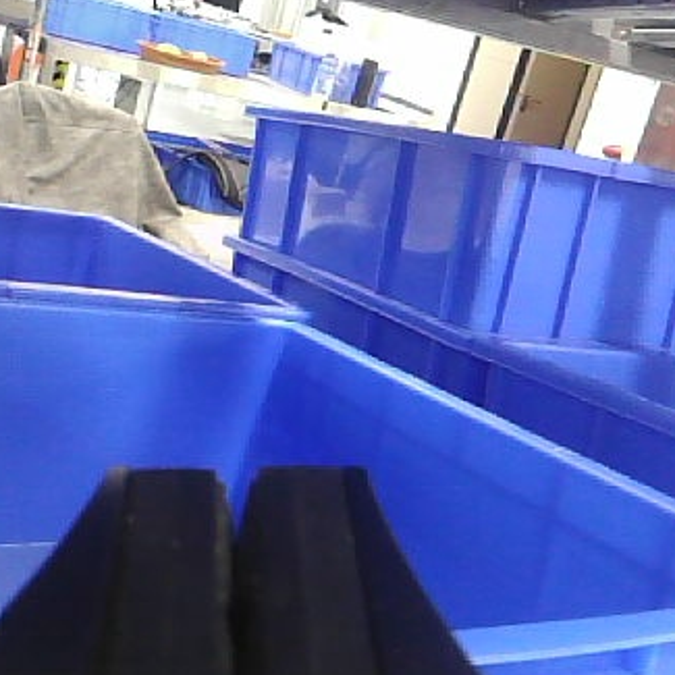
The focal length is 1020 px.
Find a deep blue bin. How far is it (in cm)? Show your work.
Location: (495, 235)
Edges: (489, 330), (517, 145)
Size in the image = sqrt((517 - 489)^2 + (330 - 145)^2) = 187 px
Actual size ≈ 14.6 cm
Distance from the camera = focal length * actual size / size in the image = 1020 * 14.6 / 187 = 79.6 cm
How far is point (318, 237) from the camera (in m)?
0.991
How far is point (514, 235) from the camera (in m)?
0.798
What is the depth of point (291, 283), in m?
1.009
